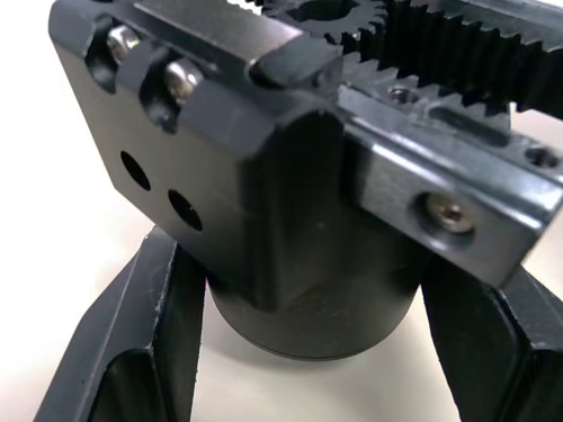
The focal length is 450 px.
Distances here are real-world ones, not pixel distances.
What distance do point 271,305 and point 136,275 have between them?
0.02 metres

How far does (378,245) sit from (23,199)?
0.383ft

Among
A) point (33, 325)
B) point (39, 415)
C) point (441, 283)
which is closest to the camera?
point (39, 415)

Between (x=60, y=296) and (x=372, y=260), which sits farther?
(x=60, y=296)

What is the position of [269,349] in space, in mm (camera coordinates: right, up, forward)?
(-3, -29, 95)

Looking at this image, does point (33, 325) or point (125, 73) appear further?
point (33, 325)

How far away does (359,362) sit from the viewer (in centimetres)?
10.3

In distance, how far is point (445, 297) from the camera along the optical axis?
0.08 meters

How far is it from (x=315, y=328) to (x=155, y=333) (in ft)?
0.10

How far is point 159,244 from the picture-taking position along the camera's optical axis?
0.241ft

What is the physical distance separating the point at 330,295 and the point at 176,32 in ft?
0.14

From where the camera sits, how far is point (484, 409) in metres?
0.07

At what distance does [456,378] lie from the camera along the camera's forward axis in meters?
0.08

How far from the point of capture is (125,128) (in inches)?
2.37

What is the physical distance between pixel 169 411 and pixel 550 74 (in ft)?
0.23

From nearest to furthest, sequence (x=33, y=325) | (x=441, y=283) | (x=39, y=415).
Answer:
(x=39, y=415) < (x=441, y=283) < (x=33, y=325)

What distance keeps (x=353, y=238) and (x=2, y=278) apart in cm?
10.0

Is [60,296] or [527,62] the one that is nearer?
[527,62]

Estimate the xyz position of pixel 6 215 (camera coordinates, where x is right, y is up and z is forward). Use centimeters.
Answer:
(-8.2, -0.1, 13.1)

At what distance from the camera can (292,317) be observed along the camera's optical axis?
7.6 cm

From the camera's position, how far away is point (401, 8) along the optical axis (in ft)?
0.21

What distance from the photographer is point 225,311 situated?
91 mm

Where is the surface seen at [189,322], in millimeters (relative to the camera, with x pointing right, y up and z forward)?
(-15, -18, 74)
